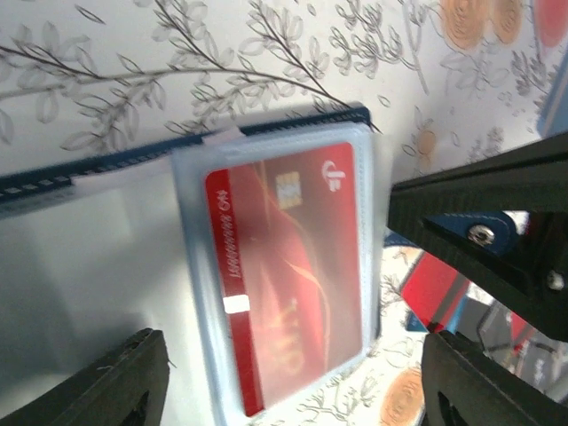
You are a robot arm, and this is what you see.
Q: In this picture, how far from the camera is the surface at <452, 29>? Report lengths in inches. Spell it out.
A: Seven inches.
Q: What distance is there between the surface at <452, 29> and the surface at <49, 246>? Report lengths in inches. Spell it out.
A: Seven inches.
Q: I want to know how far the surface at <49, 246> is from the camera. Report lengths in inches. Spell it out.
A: Four inches.
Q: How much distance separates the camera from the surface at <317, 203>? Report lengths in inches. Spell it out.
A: Five inches.
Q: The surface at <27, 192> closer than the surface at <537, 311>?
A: Yes.
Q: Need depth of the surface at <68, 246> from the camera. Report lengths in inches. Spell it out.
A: Four inches.
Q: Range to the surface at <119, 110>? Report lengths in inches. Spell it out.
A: Four inches.
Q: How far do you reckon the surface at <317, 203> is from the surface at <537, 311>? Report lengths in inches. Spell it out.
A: Four inches.
